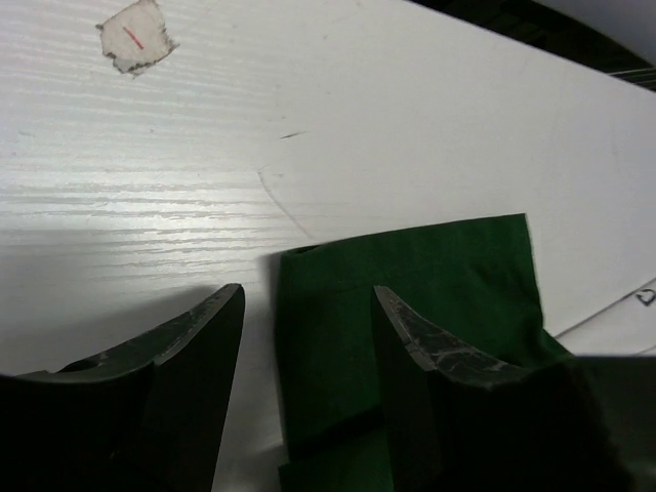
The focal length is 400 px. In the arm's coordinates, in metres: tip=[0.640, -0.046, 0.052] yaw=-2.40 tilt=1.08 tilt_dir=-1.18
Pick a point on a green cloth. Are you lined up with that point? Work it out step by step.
Green cloth: pixel (465, 276)
Spot straight below the gripper: (272, 293)
Offset right in the picture ≈ 0.119 m
Offset up in the picture ≈ 0.010 m
Picture right, in the arm's axes = (cos(yaw), sin(yaw)) = (cos(-2.40), sin(-2.40)) = (-0.737, -0.675)
Picture up, in the arm's axes = (-sin(yaw), cos(yaw)) = (0.675, -0.737)
Move = offset right × picture right + offset up × picture up = 0.119 × (-0.737, -0.675) + 0.010 × (0.675, -0.737) = (-0.081, -0.088) m
Target = tip + move = (0.640, -0.046) + (-0.081, -0.088) = (0.559, -0.134) m
Distance to move = √((-0.081)² + (-0.088)²) = 0.120 m
Lined up (within 0.02 m)? 0.120 ≥ 0.02, so no
